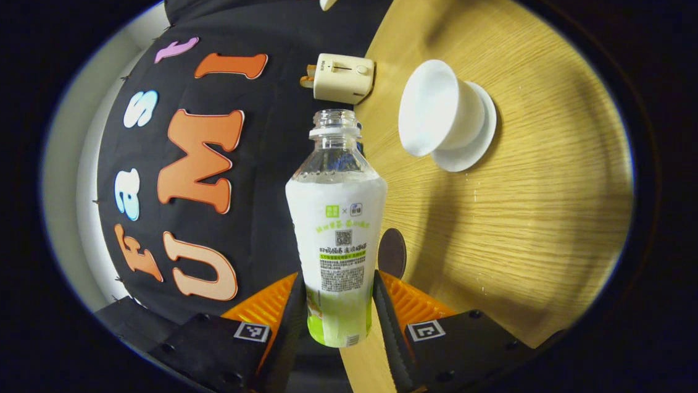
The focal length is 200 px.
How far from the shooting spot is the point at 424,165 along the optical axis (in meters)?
0.209

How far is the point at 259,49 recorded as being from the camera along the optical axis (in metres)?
0.503

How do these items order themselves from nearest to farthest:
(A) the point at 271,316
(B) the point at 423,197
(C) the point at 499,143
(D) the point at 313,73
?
(A) the point at 271,316 < (C) the point at 499,143 < (B) the point at 423,197 < (D) the point at 313,73

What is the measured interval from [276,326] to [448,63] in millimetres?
287

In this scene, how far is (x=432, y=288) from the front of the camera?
160mm

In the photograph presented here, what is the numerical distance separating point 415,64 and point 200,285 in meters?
0.942

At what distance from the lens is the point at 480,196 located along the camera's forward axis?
125 mm

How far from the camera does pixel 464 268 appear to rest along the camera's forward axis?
0.128 meters

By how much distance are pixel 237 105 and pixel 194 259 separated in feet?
2.059

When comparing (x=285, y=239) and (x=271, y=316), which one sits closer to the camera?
(x=271, y=316)

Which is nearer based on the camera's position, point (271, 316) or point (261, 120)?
point (271, 316)

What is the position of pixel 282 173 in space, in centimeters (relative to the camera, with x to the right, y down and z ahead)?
(-20.5, -8.1, 58.0)

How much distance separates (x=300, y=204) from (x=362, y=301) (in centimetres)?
8.4

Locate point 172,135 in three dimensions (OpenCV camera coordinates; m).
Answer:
(-0.619, -0.243, 0.453)

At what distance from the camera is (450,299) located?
0.132m

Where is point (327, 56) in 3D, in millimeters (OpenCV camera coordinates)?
(-48, -405, 383)

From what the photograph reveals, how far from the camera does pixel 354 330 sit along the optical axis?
0.380 feet

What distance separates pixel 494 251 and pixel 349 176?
4.50 inches

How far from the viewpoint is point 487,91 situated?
0.348 feet

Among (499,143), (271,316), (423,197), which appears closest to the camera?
(271,316)

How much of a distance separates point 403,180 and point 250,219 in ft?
1.607

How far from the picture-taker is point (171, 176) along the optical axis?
0.463 metres

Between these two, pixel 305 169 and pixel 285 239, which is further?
pixel 285 239
